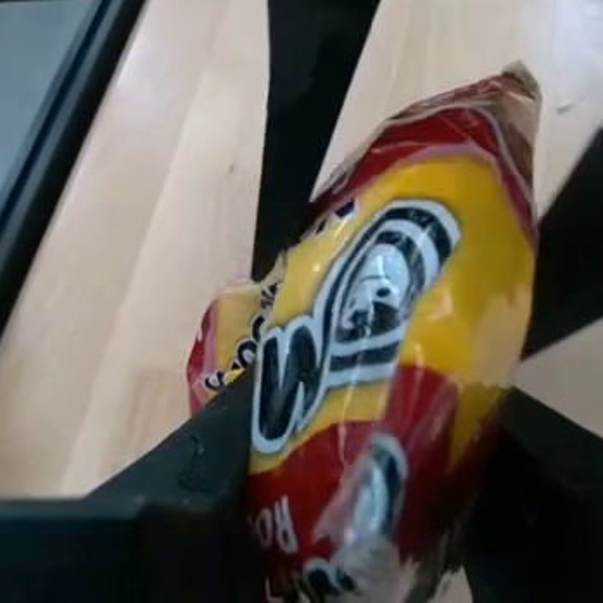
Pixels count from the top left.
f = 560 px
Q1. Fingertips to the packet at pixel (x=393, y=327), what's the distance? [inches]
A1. 1.8

